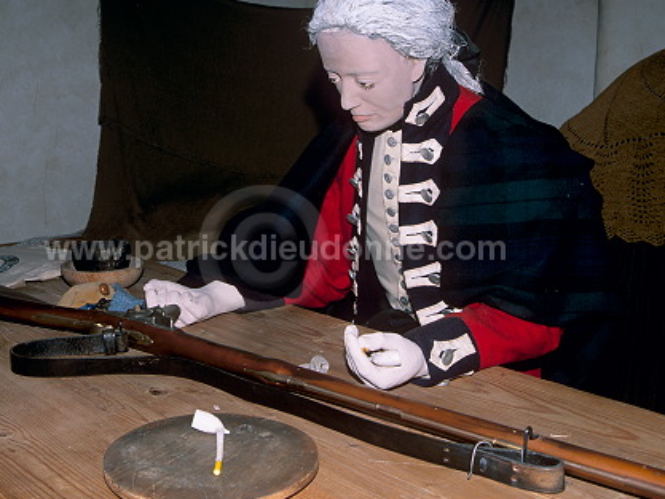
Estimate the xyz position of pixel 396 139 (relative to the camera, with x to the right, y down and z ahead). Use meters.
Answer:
(0.14, -0.25, 1.89)

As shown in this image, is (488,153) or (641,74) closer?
(488,153)

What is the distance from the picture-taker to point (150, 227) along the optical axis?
4133 mm

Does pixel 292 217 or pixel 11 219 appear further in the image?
pixel 11 219

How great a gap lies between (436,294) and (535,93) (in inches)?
97.9

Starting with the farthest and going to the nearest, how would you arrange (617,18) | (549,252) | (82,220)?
(82,220) > (617,18) > (549,252)

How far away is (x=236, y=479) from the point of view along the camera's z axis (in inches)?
42.1

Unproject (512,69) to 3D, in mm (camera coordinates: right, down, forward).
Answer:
(875, -878, 4096)

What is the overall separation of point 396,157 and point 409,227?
16 cm

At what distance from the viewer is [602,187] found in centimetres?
273

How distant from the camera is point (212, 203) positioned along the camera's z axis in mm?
4228

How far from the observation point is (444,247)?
1.83 meters

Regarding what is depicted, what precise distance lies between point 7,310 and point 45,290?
336mm

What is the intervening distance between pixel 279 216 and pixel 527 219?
0.60m

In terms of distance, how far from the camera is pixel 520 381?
1.49m

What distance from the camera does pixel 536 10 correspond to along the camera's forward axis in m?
3.98

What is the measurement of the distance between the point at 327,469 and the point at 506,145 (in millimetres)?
902

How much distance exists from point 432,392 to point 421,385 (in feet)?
0.10

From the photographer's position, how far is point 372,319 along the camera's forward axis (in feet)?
6.54

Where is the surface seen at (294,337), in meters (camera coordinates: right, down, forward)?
(-0.08, 0.18, 1.71)

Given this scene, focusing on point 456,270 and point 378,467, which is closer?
point 378,467

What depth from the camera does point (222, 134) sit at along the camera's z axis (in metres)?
4.25

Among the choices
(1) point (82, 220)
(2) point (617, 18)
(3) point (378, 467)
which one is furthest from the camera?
(1) point (82, 220)
